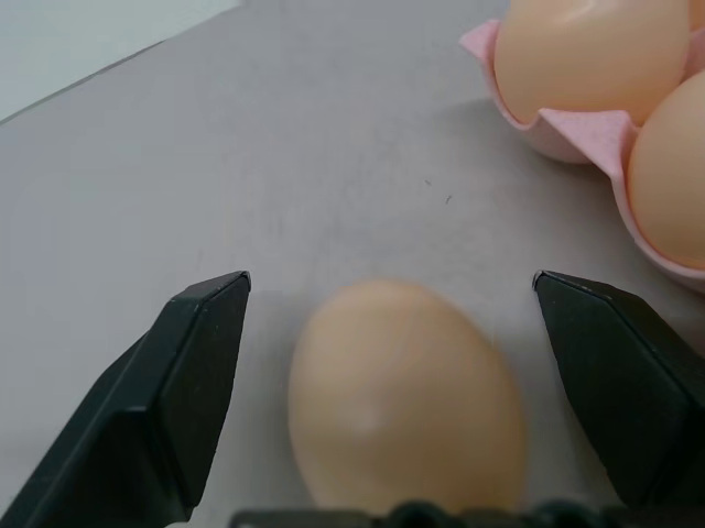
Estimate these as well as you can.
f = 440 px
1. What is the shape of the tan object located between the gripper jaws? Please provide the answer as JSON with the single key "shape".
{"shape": "oval"}
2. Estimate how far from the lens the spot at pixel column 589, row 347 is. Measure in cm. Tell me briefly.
About 7.9 centimetres.
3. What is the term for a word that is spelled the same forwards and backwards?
A palindrome
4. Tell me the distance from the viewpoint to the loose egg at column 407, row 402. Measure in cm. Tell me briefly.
Approximately 6.9 centimetres.
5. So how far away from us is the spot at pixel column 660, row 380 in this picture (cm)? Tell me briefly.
It's 6.2 centimetres away.
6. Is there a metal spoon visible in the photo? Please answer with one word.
No
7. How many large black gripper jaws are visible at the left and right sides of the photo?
There are two large black gripper jaws.
